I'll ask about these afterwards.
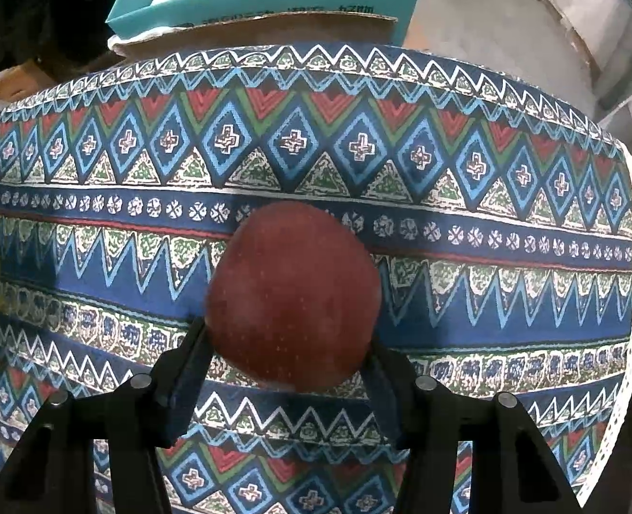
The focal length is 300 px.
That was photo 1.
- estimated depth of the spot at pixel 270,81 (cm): 14.0
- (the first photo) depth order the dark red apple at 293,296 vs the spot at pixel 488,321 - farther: spot at pixel 488,321
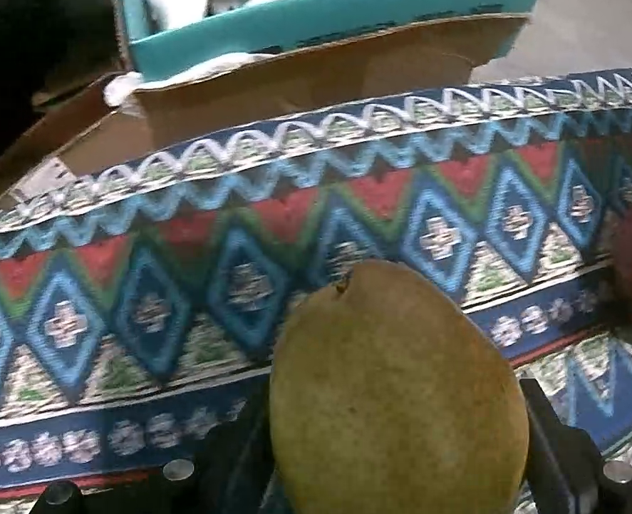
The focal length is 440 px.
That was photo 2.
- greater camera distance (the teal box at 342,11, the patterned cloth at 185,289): teal box
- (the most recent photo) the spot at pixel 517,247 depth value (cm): 16.1
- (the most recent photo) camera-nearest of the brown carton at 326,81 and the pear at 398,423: pear
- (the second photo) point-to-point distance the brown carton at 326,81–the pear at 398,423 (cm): 30.6
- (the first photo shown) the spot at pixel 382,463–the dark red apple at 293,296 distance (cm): 13.1
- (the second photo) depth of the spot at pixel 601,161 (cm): 16.9
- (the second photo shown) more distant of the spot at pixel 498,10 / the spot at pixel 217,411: spot at pixel 498,10
